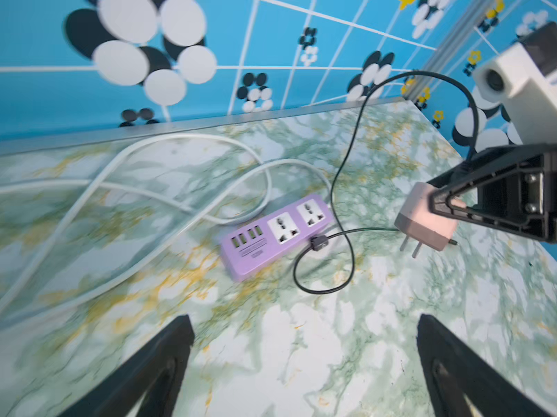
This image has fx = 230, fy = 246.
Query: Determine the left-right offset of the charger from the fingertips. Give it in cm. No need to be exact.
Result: 11 cm to the right
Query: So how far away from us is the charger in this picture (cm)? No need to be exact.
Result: 20 cm
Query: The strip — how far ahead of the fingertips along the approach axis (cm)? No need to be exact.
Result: 19 cm
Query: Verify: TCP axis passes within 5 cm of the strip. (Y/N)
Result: N
